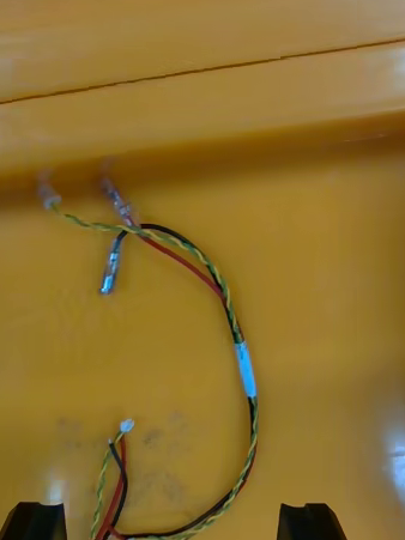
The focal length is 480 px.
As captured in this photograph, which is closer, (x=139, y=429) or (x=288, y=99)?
(x=288, y=99)

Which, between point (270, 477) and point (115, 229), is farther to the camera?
point (270, 477)

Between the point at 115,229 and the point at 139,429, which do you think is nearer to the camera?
the point at 115,229

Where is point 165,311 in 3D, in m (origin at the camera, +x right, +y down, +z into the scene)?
(-0.015, 0.017, 0.186)

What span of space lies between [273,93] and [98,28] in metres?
0.042

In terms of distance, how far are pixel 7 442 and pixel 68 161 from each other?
14.0 centimetres

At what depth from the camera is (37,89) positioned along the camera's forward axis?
0.351ft

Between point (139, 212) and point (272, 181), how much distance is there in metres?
0.051

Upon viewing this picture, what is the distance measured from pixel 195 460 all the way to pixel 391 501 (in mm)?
91

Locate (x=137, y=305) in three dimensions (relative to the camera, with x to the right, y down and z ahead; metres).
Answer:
(-0.026, 0.014, 0.185)

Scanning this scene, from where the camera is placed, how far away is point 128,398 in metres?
0.194

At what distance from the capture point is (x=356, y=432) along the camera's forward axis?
0.666 ft

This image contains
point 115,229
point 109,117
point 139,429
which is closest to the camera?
point 109,117

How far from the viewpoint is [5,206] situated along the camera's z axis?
0.571 ft

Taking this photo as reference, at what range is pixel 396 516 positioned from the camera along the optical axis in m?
0.214

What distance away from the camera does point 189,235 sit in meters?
0.180

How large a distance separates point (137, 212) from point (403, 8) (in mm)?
104

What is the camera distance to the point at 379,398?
20.0 centimetres

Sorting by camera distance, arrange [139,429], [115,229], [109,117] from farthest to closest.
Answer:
1. [139,429]
2. [115,229]
3. [109,117]

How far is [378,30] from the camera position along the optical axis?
108 millimetres

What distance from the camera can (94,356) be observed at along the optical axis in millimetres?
189

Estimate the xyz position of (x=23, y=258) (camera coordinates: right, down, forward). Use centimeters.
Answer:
(-6.9, -0.5, 17.9)
